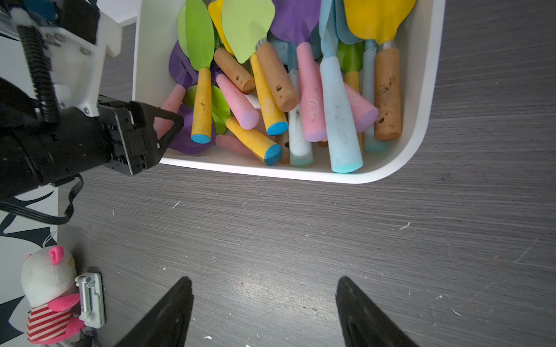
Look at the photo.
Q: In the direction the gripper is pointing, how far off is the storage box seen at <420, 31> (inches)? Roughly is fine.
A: 5 in.
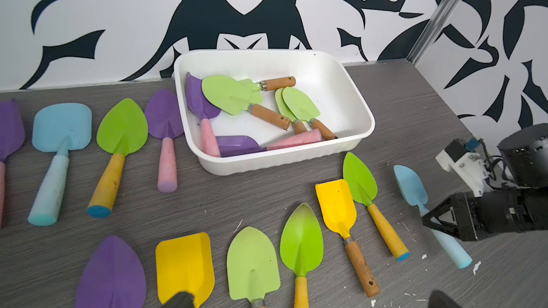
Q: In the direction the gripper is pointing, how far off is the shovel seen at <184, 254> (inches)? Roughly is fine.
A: 7 in.
